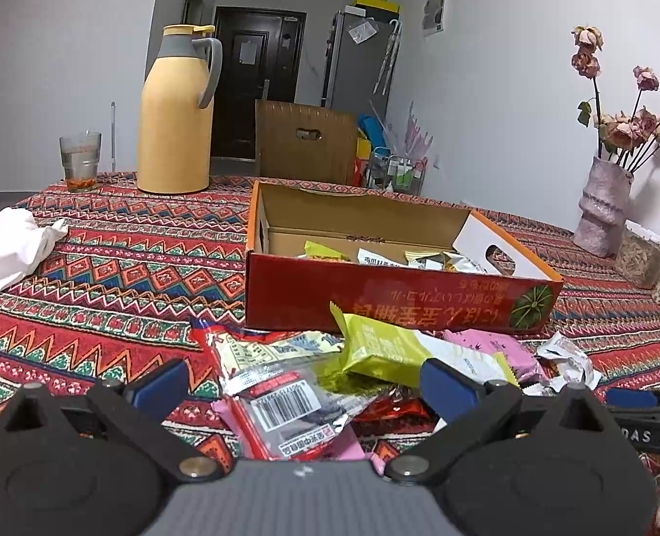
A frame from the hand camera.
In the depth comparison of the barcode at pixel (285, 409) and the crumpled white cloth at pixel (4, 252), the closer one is the barcode.
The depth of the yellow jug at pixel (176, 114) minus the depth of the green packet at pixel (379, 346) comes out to 32.6 cm.
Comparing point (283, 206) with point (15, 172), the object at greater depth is point (15, 172).
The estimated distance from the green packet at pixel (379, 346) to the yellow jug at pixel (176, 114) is 53.1 cm.
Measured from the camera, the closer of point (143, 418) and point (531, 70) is point (143, 418).
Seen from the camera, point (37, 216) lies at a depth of 42.9 cm.
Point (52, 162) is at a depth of 229.8 cm.
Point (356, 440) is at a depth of 19.0 cm.
